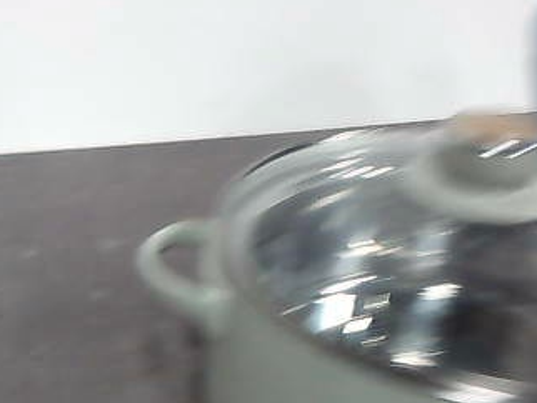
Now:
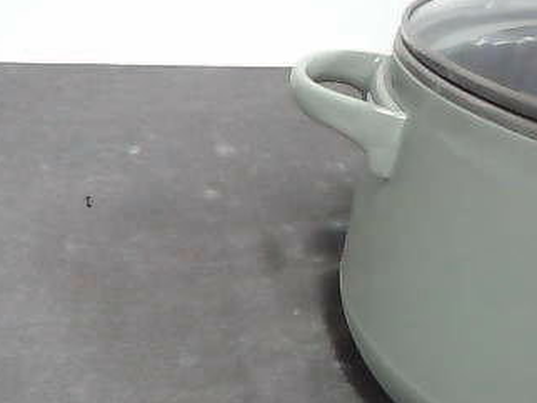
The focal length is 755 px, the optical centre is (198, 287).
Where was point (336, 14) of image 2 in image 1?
[197, 95]
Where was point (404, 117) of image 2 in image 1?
[228, 295]
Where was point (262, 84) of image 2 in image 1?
[138, 164]
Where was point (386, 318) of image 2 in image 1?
out of view
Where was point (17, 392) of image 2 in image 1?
out of view
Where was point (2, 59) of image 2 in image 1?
out of view
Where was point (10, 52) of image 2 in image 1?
out of view
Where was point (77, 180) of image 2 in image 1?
out of view
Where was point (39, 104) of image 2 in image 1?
out of view
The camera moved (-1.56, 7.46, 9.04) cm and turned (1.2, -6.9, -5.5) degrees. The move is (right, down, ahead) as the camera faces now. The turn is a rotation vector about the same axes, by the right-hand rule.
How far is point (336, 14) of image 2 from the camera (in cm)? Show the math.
In image 1: (197, 95)
Lens distortion: small
Without the rotation = (197, 95) rotated by (-1.2, 6.9, 5.5) degrees = (306, 115)
Shift in y = 115 - 14 = 101 px
Pixels from centre = 115 - 287 = -172 px
Depth = (focal length * move down - pixels from centre * move ahead) / shift = (755 * 7.46 - (-172) * 9.04) / 101 = (5632.3 - (-1554.88)) / 101 = 7187.18 / 101 = 71.2 cm
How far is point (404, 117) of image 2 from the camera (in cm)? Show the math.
In image 1: (228, 295)
Lens distortion: small
Without the rotation = (228, 295) rotated by (-1.2, 6.9, 5.5) degrees = (318, 318)
Shift in y = 318 - 117 = 201 px
Pixels from centre = 318 - 287 = 31 px
Depth = (focal length * move down - pixels from centre * move ahead) / shift = (755 * 7.46 - 31 * 9.04) / 201 = (5632.3 - 280.24) / 201 = 5352.06 / 201 = 26.6 cm
